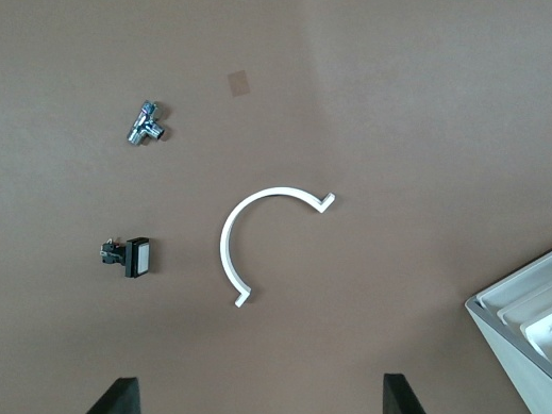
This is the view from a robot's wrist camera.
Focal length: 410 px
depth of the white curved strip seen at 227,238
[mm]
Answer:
557
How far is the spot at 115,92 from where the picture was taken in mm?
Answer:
557
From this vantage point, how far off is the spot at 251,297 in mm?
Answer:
576
